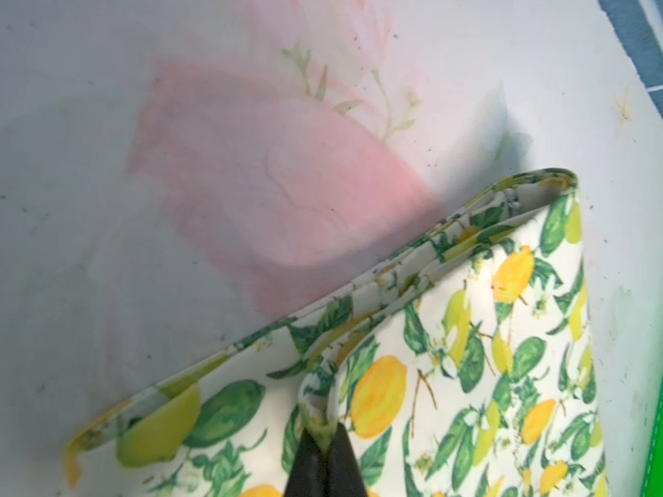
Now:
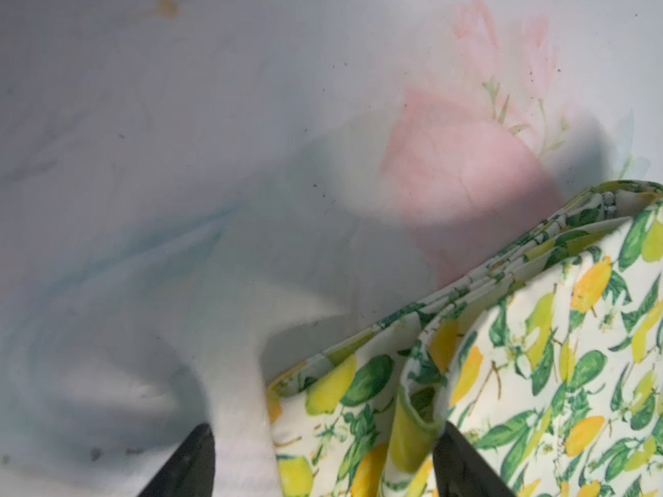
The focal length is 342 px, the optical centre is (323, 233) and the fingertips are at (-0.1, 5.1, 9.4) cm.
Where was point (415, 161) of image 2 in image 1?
[188, 153]
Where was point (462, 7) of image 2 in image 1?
out of view
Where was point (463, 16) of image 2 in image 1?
out of view
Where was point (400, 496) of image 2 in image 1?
out of view
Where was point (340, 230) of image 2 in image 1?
[67, 255]
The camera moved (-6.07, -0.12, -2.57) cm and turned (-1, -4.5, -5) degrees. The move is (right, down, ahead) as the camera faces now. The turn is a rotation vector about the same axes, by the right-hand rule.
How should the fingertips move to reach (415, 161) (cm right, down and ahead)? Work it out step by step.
In image 1: (188, 153)
Lens distortion: small
With the camera's turn undone = (188, 153) rotated by (1, 4.5, 5) degrees = (225, 139)
Disparity in x = 225 − 415 = -190 px
Pixels from centre = 225 − 323 = -98 px
Depth = (focal length × move right − pixels from centre × move ahead) ÷ disparity = (342 × (-6.07) − (-98) × (-2.57)) ÷ (-190) = (-2075.94 − 251.86) ÷ (-190) = -2327.8 ÷ (-190) = 12.3 cm
Right of the camera ≈ 3.3 cm
Down from the camera ≈ -2.4 cm
From the fingertips = (right, down, depth) − fingertips = (3.3, -2.4, 12.3) − (-0.1, 5.1, 9.4) = (3.4, -7.5, 2.9) cm
If I closed now, would that point be between the fingertips? no
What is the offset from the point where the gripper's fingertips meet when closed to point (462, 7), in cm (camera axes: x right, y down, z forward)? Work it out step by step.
In image 1: out of view, so can't triangulate
Depth by eye ≈ 12.1 cm
Right of the camera ≈ 4.9 cm
Down from the camera ≈ -7.5 cm
From the fingertips = (right, down, depth) − fingertips = (4.9, -7.5, 12.1) − (-0.1, 5.1, 9.4) = (5.0, -12.6, 2.7) cm
If I closed now, would that point be between the fingertips? no
